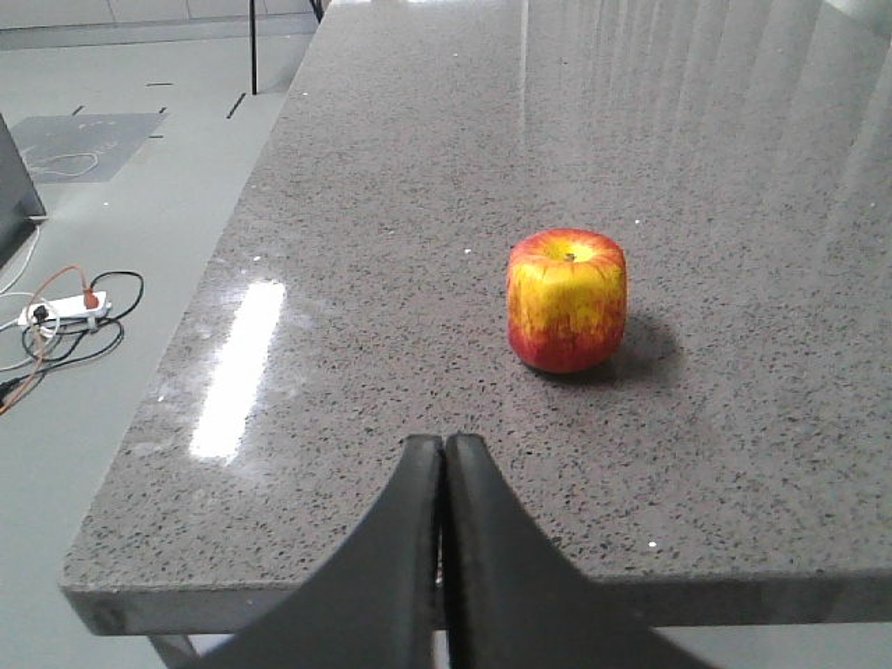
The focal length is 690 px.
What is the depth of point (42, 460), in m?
1.482
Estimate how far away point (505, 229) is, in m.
0.502
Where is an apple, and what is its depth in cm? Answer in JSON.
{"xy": [566, 300], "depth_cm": 34.0}
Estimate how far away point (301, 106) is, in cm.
71.1
